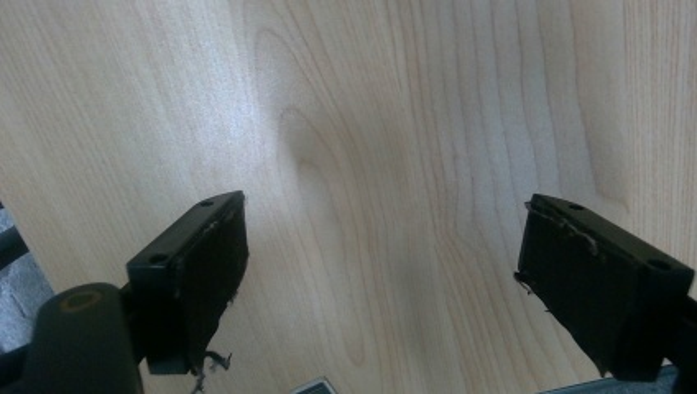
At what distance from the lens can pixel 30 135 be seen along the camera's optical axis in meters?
0.139

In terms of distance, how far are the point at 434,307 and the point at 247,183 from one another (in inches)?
4.01

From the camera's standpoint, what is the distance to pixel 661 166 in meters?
0.149

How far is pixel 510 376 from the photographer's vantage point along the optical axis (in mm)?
180

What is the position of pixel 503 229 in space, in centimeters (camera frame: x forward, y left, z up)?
(15.5, -6.8, -1.4)

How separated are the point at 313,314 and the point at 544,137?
0.413ft

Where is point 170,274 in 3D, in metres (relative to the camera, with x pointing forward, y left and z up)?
(0.063, 0.032, -0.014)

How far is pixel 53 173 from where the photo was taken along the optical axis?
0.143 metres

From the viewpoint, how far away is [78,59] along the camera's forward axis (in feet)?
0.431

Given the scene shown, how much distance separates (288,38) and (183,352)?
0.109 meters

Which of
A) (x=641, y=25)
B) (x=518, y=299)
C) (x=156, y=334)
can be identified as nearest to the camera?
(x=156, y=334)

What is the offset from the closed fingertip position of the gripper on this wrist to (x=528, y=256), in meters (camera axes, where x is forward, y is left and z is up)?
(-0.016, -0.040, -0.010)

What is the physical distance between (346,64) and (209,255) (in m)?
0.089

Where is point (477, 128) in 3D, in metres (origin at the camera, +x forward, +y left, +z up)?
(0.142, -0.052, 0.027)

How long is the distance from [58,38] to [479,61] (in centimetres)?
15.5

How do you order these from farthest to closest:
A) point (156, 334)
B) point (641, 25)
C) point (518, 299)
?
point (518, 299) > point (641, 25) > point (156, 334)

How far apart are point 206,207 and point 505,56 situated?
11.9 cm

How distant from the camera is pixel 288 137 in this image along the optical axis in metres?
0.141

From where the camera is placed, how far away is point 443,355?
6.87 inches

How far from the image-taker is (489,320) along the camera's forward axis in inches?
6.68

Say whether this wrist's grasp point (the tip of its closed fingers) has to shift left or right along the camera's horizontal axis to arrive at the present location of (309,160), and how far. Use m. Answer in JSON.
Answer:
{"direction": "left", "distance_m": 0.024}

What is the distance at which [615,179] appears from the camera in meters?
0.150

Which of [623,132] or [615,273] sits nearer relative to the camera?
[615,273]

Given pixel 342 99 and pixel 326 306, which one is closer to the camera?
pixel 342 99

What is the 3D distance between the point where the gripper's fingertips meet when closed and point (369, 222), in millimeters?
41

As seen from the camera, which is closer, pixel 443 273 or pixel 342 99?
pixel 342 99

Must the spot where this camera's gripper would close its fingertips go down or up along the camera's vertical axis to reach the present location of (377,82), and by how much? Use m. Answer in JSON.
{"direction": "up", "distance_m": 0.050}
